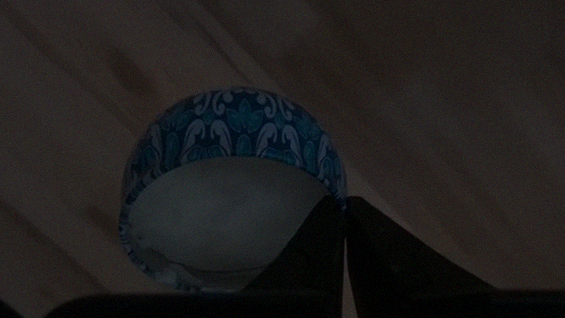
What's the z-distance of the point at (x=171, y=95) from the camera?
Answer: approx. 24.7 cm
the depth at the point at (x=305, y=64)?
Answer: approx. 22.1 cm
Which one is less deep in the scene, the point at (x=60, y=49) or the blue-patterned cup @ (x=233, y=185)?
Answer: the blue-patterned cup @ (x=233, y=185)
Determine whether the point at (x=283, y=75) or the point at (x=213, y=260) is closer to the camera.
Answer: the point at (x=213, y=260)
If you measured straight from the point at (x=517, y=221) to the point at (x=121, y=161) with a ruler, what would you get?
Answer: approx. 26.9 cm
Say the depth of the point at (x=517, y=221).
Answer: approx. 23.1 cm
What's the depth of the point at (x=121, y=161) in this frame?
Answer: approx. 27.4 cm
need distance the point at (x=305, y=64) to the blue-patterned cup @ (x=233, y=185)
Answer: approx. 12.9 cm
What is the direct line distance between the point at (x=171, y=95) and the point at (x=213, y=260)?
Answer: approx. 15.3 cm
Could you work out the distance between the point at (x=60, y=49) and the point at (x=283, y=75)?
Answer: approx. 14.6 cm
